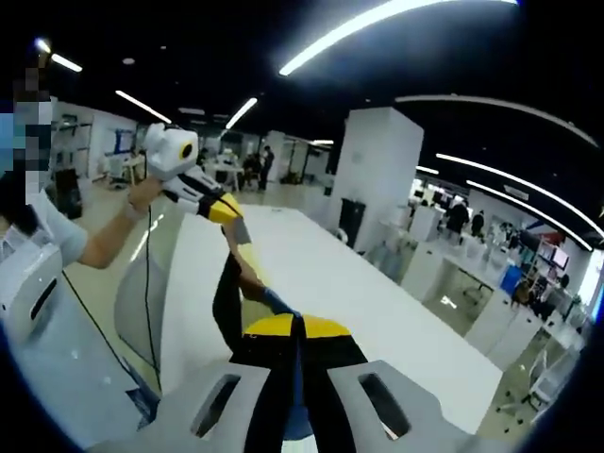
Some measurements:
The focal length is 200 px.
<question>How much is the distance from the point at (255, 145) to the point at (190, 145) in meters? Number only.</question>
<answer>6.93</answer>
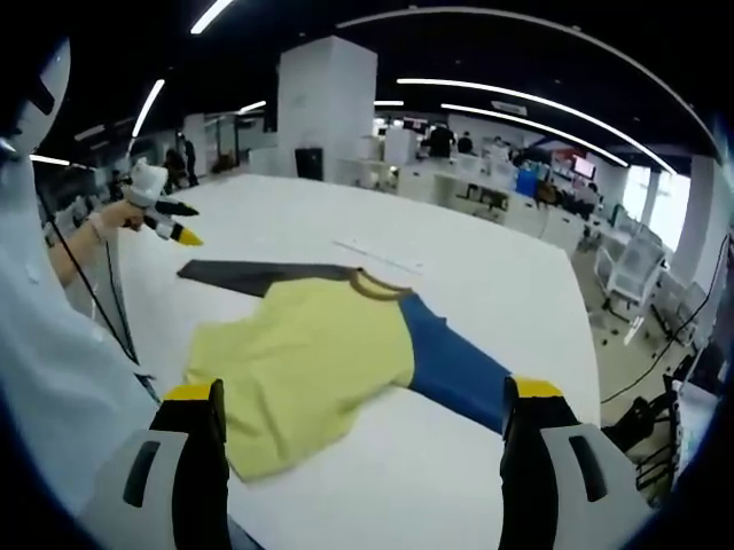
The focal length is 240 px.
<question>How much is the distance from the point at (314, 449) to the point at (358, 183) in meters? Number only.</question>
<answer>3.29</answer>
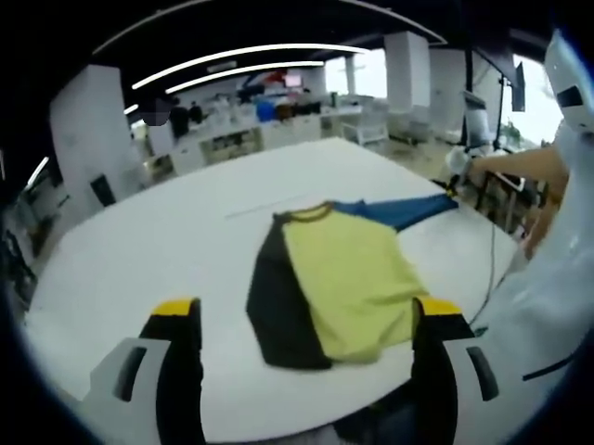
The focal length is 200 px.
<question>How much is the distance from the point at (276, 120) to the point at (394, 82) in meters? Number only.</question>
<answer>3.03</answer>
